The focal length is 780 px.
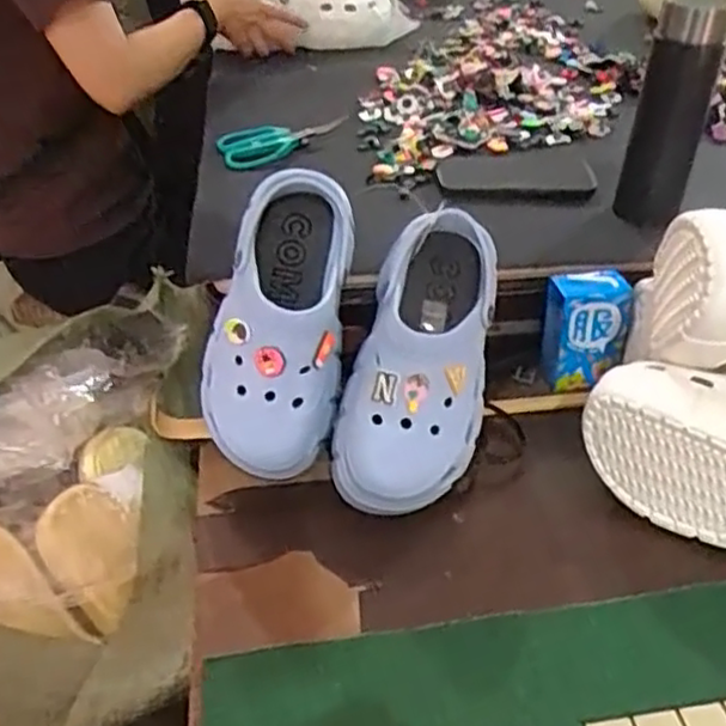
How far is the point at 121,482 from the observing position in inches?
25.53

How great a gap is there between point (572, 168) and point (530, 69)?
0.28 m

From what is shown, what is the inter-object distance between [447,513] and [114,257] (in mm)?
691

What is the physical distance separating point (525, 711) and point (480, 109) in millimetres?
703

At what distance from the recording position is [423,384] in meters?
0.57

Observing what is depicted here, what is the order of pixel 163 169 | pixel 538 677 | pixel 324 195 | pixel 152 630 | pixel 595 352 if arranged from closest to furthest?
pixel 538 677 < pixel 152 630 < pixel 324 195 < pixel 595 352 < pixel 163 169

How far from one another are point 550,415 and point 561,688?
0.905 feet

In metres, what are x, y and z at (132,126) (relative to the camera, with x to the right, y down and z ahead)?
(-0.309, -0.318, 1.033)

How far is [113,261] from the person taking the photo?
1099mm

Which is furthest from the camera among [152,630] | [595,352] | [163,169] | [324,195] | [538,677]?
[163,169]

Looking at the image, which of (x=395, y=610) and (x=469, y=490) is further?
(x=469, y=490)

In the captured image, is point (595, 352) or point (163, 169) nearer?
point (595, 352)

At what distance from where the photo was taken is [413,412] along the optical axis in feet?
1.89

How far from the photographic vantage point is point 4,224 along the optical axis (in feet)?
3.47

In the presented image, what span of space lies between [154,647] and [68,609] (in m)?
0.08

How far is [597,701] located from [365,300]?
374mm

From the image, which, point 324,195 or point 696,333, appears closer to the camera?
point 696,333

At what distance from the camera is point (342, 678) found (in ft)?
1.70

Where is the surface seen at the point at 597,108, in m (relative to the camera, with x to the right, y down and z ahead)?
(0.301, -0.328, 0.984)

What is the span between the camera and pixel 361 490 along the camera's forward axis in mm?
599

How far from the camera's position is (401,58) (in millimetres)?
1148

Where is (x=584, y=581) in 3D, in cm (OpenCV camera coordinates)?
(16.3, 16.1, 57.9)

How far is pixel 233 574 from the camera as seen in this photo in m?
0.58
